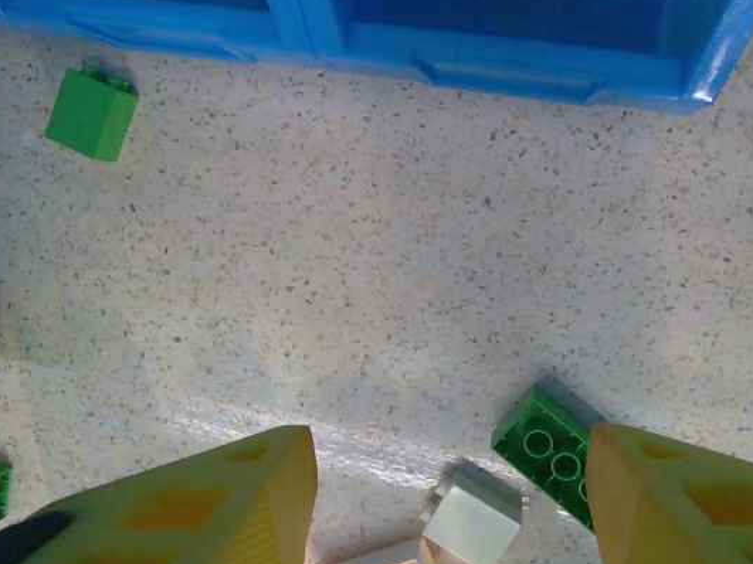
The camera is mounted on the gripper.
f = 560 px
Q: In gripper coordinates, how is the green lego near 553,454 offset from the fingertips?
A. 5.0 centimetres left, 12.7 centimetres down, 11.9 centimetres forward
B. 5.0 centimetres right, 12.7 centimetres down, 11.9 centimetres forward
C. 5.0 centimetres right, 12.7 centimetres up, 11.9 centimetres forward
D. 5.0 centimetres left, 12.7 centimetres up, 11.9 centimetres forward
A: B
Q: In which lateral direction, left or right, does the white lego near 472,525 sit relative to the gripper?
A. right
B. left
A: A
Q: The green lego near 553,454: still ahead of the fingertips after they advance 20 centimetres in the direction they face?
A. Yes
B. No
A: B
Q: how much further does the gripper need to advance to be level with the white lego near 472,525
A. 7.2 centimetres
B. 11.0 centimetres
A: B
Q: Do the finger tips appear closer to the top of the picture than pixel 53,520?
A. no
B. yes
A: B
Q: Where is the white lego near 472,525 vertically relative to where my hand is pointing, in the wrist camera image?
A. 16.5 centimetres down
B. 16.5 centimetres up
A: A
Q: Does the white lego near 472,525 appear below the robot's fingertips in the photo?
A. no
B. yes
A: B
